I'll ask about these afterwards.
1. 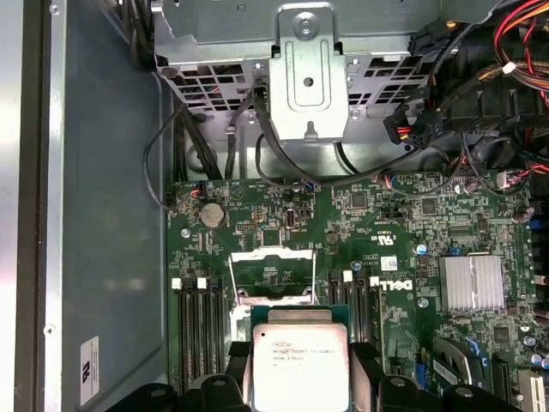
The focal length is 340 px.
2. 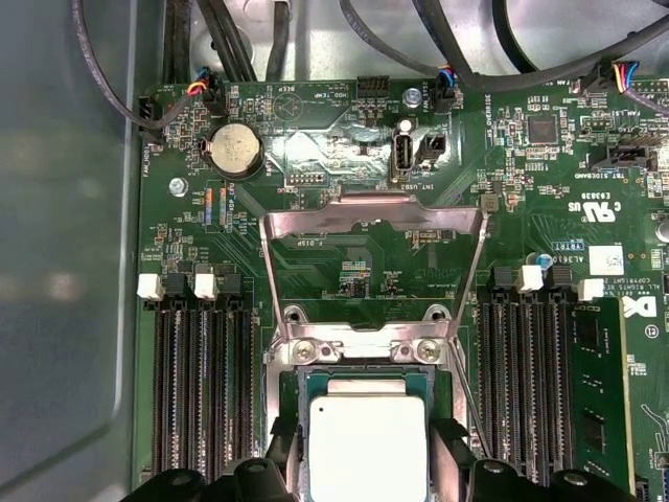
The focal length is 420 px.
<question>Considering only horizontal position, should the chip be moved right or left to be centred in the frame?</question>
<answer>left</answer>
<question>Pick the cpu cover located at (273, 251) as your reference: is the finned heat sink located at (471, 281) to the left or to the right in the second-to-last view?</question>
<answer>right</answer>
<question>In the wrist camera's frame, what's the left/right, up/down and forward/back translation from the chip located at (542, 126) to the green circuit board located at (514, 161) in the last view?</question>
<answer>left by 0.4 in; down by 0.6 in; back by 0.0 in</answer>
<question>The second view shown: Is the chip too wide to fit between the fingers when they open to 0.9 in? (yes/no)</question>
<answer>no</answer>
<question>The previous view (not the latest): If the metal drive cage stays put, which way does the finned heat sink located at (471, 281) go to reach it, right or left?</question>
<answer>left</answer>
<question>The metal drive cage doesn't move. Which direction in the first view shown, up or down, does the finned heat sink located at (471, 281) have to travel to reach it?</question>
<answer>up</answer>
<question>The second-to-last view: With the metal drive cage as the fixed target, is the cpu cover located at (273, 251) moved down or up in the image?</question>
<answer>up</answer>
